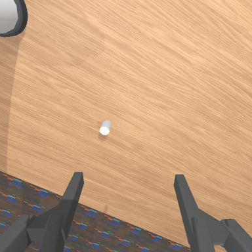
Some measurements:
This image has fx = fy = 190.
tool tip to the cap near (105, 127) along axis (millimetres) ... 266
the cap near (105, 127) lateral offset from the jaws (millimetres) ... left 57
